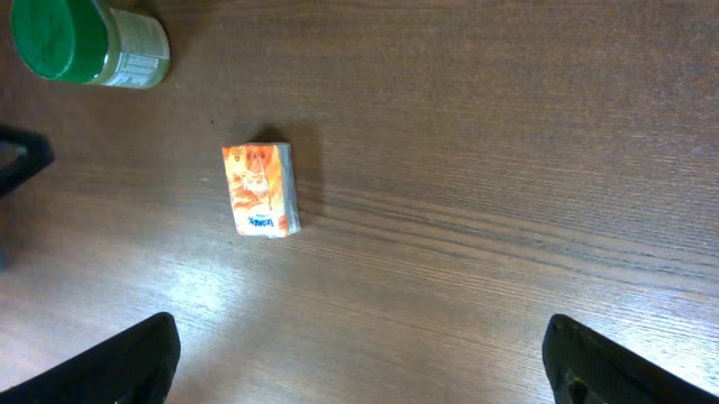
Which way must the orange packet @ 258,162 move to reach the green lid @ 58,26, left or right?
Left
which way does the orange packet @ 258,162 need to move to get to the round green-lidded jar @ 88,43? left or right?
Left
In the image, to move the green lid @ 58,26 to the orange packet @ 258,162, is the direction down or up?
Down
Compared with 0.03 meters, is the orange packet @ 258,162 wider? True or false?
True
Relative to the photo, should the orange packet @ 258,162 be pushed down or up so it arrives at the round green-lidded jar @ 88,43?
Up
